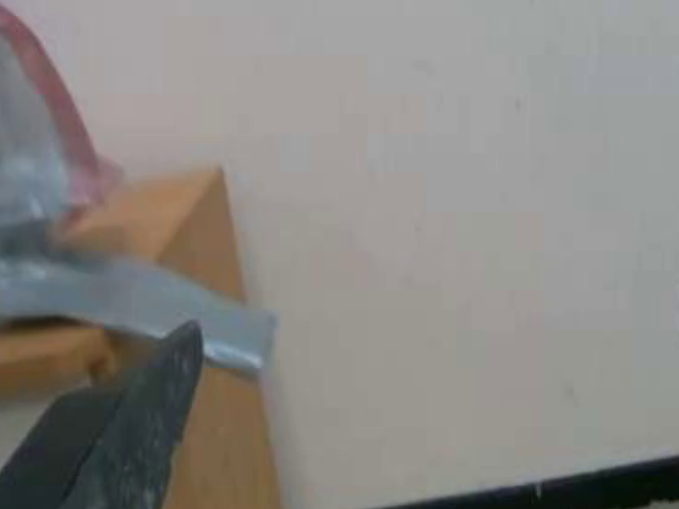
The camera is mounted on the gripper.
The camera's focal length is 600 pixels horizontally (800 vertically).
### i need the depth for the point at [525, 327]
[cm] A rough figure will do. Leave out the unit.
76

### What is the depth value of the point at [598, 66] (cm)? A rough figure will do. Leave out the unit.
66

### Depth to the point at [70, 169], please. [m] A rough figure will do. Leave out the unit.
0.40

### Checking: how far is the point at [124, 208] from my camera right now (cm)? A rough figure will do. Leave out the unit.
62

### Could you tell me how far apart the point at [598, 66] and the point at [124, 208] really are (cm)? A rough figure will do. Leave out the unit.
53

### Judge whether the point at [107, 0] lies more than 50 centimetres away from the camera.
Yes

